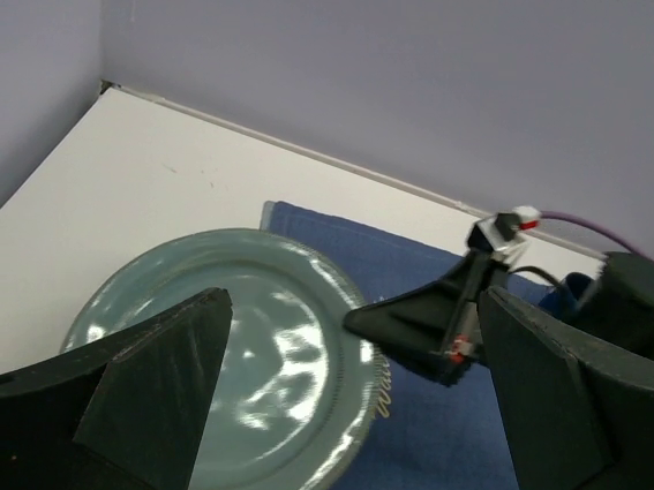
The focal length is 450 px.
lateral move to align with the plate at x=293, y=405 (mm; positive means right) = -50
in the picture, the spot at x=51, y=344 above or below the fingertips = below
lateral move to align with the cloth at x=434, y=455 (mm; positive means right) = 70
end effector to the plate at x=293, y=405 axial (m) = 0.031
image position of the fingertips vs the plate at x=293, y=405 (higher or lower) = higher
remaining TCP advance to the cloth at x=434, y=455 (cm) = 4.1
